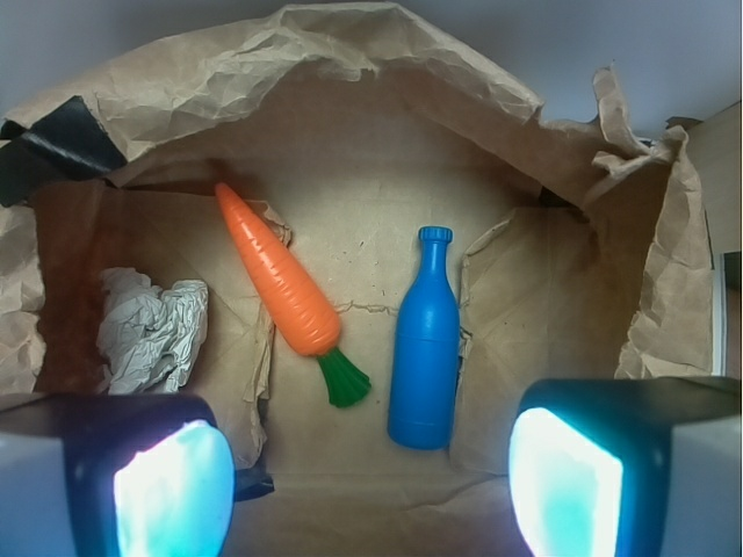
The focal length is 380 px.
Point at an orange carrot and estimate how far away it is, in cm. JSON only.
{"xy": [279, 276], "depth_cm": 18.3}
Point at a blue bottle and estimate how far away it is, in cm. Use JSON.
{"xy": [425, 347], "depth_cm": 18.5}
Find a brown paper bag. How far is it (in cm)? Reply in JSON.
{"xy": [348, 93], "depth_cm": 17.4}
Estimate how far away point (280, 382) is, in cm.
20.7
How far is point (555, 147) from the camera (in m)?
0.13
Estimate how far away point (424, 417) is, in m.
0.18
